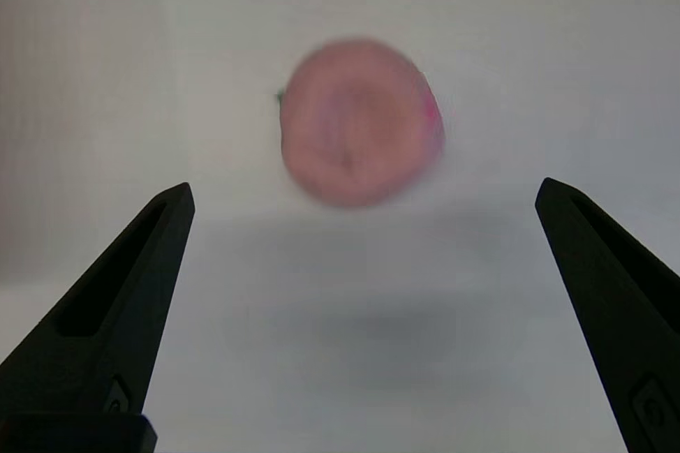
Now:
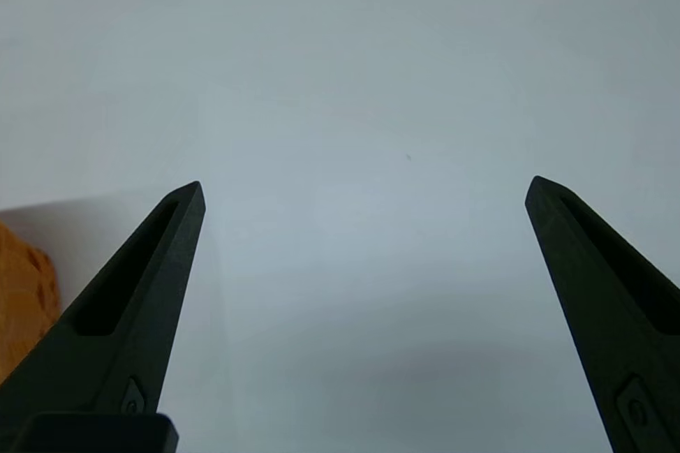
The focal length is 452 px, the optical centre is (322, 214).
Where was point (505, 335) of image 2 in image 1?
[495, 26]
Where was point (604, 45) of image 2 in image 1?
out of view
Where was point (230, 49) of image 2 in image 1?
out of view
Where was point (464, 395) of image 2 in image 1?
[444, 95]
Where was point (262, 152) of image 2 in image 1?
out of view
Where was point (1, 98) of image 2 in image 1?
out of view
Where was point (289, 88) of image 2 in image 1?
out of view
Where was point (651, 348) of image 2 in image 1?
on the gripper
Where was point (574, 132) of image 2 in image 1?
out of view
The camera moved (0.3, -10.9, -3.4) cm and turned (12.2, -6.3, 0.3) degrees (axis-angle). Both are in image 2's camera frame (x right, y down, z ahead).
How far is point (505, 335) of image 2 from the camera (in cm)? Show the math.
In image 1: (495, 26)
Lens distortion: small
Without the rotation = (495, 26) rotated by (-12.2, 6.3, -0.3) degrees = (541, 124)
Disparity in y = 124 - 335 = -211 px
Pixels from centre = 124 - 214 = -90 px
Depth = (focal length × move down - pixels from centre × move ahead) / disparity = (452 × (-10.9) - (-90) × (-3.4)) / (-211) = (-4926.8 - 306) / (-211) = -5232.8 / (-211) = 24.8 cm
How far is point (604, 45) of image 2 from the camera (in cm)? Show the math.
In image 1: out of view, so can't triangulate
Estimated depth ≈ 26.6 cm
